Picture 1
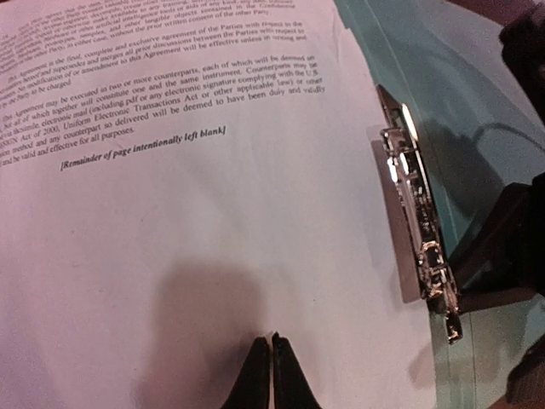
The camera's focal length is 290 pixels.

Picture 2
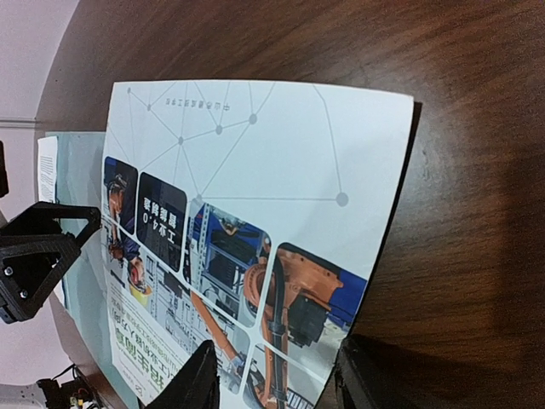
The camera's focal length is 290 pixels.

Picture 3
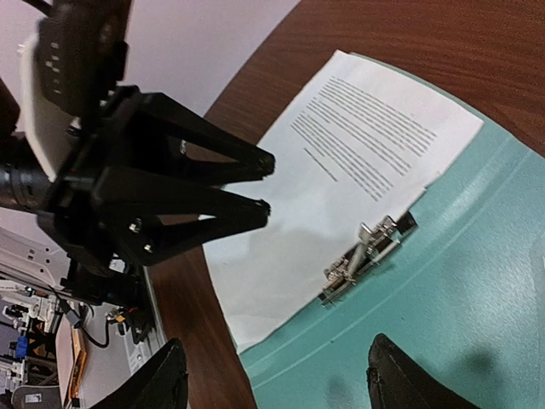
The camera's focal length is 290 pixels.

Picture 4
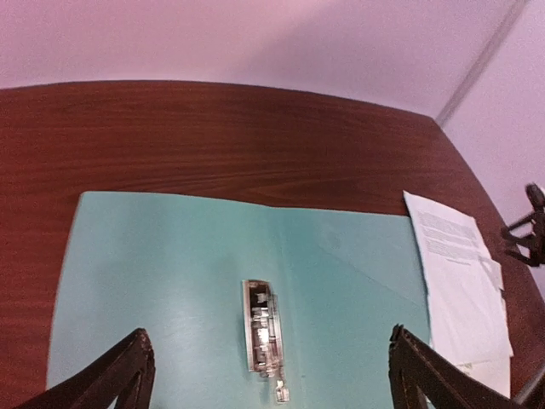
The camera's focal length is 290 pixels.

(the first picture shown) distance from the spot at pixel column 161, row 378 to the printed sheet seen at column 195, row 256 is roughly 0.049 m
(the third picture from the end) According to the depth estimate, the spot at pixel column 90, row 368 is 0.362 m from the camera.
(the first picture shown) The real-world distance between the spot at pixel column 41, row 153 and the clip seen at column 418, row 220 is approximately 0.156 m.
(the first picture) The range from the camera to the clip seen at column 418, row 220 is 0.102 m.
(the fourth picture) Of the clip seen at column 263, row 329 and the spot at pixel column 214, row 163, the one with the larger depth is the spot at pixel column 214, row 163.
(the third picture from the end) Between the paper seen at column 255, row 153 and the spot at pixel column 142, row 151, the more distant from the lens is the spot at pixel column 142, row 151.
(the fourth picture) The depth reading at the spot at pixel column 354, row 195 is 0.438 m.
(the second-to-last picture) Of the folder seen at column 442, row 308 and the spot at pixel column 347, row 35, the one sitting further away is the spot at pixel column 347, row 35.
